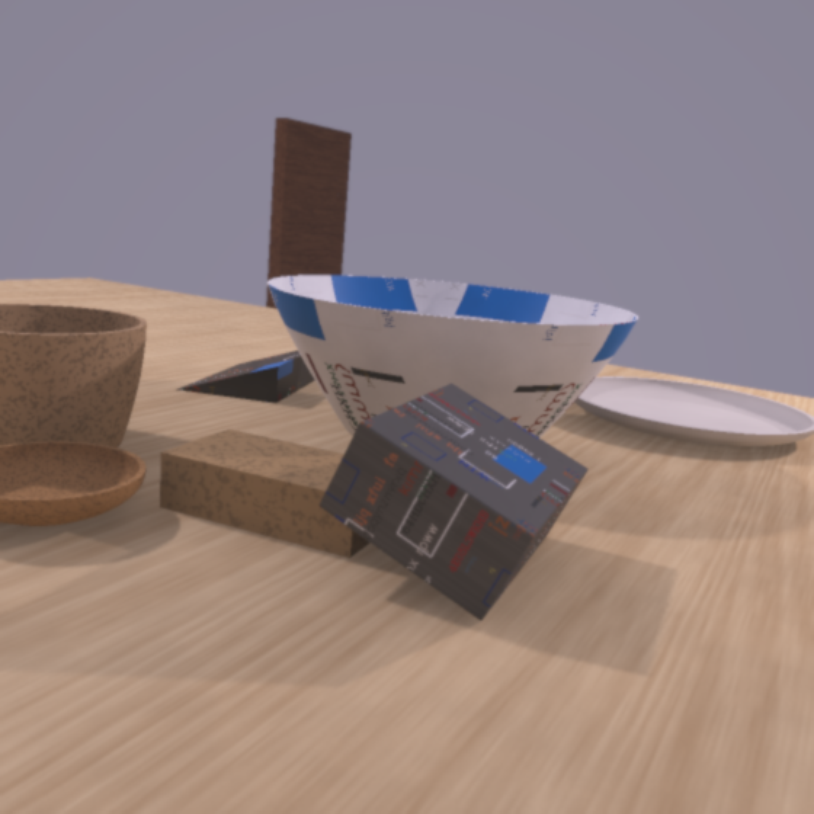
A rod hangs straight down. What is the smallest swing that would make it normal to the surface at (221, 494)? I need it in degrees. 90°
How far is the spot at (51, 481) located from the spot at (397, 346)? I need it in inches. 7.1 in
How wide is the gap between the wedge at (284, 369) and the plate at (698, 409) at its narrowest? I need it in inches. 8.0 in
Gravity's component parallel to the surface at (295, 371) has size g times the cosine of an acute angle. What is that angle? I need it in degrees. 0°
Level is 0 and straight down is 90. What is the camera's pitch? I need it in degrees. 13°
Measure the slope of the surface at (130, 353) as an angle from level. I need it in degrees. 85°
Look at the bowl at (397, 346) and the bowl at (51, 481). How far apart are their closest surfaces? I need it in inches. 5.0 in
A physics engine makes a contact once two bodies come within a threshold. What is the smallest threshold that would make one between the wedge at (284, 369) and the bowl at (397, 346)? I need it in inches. 1.3 in
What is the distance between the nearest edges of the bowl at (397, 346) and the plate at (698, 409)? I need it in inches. 1.6 in
